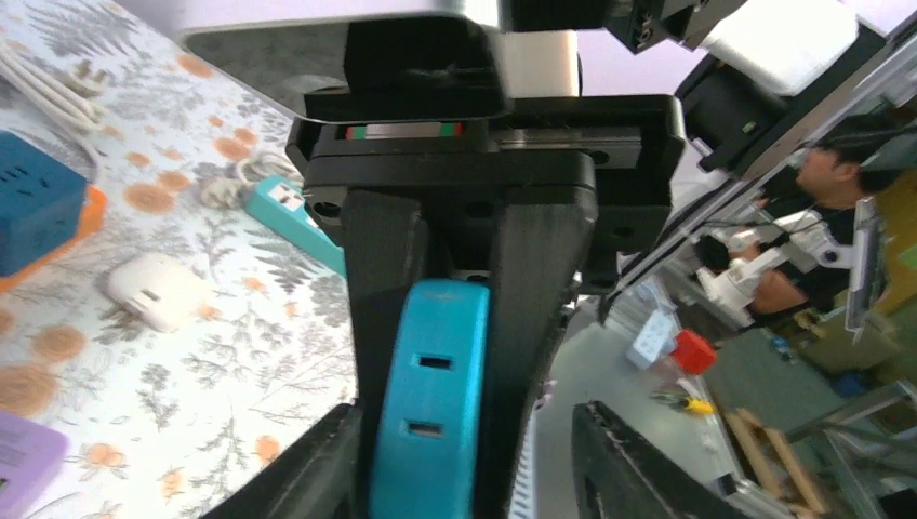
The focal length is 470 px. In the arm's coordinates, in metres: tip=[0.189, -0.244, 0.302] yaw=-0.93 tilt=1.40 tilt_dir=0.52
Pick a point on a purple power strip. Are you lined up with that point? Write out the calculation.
Purple power strip: at (32, 443)
Where the gripper would land if lowered straight down: (469, 427)
Error right in the image: about -0.114 m
Error up in the image: about 0.088 m (as if seen from straight overhead; perspective puts the point's pixel below the landing spot)
Image right, in the arm's axes = (cos(yaw), sin(yaw)) = (cos(-0.93), sin(-0.93)) = (0.598, -0.802)
Image up, in the arm's axes = (-sin(yaw), cos(yaw)) = (0.802, 0.598)
Move = error right * image right + error up * image up = -0.114 * (0.598, -0.802) + 0.088 * (0.802, 0.598) = (0.002, 0.144) m
Goal = tip + move = (0.189, -0.244) + (0.002, 0.144) = (0.191, -0.100) m
Length of the move = sqrt(0.002^2 + 0.144^2) = 0.144 m
Lined up (within 0.02 m)? 0.144 >= 0.02, so no
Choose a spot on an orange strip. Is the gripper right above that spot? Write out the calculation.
Orange strip: at (96, 208)
Where the gripper would land if lowered straight down: (469, 427)
Error right in the image: about -0.188 m
Error up in the image: about 0.273 m
Image right, in the arm's axes = (cos(yaw), sin(yaw)) = (cos(-0.93), sin(-0.93)) = (0.598, -0.802)
Image up, in the arm's axes = (-sin(yaw), cos(yaw)) = (0.802, 0.598)
Move = error right * image right + error up * image up = -0.188 * (0.598, -0.802) + 0.273 * (0.802, 0.598) = (0.107, 0.314) m
Goal = tip + move = (0.189, -0.244) + (0.107, 0.314) = (0.296, 0.070) m
Length of the move = sqrt(0.107^2 + 0.314^2) = 0.332 m
Lined up (within 0.02 m)? 0.332 >= 0.02, so no
